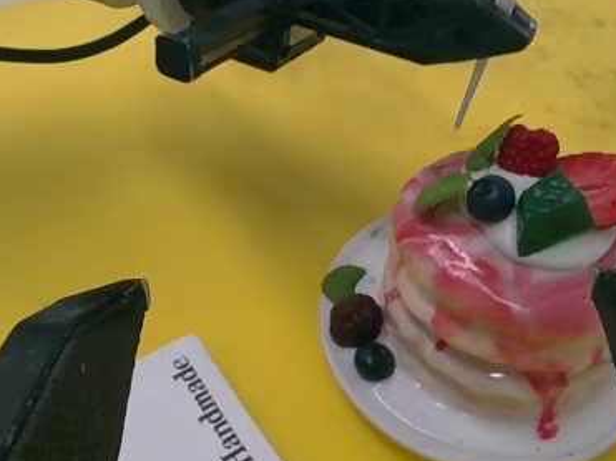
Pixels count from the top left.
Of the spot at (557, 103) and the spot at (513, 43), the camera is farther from the spot at (557, 103).
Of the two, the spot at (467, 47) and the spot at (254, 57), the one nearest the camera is the spot at (467, 47).
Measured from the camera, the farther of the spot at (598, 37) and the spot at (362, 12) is the spot at (598, 37).
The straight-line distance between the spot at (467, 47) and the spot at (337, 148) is 13 cm.
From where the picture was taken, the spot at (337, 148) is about 31 cm away.
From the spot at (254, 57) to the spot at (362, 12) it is 4 cm.
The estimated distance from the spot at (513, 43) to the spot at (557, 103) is 18 cm.
